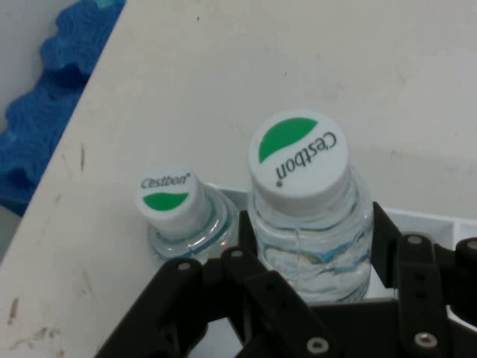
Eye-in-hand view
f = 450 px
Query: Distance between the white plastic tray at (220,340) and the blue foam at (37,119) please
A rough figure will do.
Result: Approximately 35 cm.
